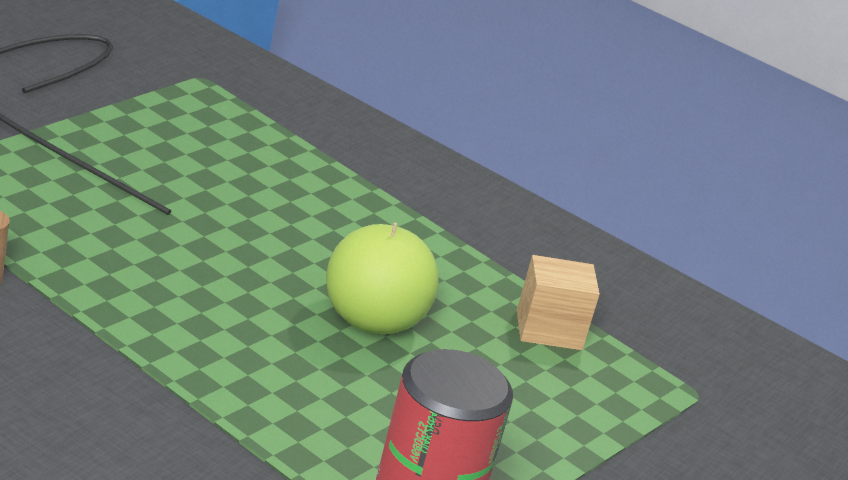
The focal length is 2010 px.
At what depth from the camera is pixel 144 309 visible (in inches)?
53.91

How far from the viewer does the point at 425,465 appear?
1159 millimetres

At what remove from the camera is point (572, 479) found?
130.9cm

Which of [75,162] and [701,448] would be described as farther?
[75,162]

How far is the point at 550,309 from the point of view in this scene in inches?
55.85

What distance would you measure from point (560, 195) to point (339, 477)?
2.01 metres

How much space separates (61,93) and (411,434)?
0.57m

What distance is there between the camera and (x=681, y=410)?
140.1 cm

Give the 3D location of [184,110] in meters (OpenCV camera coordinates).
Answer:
(-0.192, -0.104, 1.610)

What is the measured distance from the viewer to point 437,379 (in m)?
1.16

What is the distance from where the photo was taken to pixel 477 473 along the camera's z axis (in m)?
1.17

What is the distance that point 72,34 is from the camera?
1669mm

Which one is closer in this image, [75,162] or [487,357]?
[487,357]

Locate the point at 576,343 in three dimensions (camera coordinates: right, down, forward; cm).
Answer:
(10.9, 7.4, 143.5)

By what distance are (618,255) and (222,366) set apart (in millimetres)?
374

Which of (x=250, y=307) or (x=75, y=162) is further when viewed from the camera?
(x=75, y=162)

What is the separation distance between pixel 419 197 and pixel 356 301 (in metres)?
0.23

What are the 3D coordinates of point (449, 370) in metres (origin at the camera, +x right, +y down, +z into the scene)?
(0.015, 0.076, 1.170)

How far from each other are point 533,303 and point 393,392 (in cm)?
13.2

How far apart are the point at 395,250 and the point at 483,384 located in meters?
0.22

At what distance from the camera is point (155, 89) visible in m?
1.63
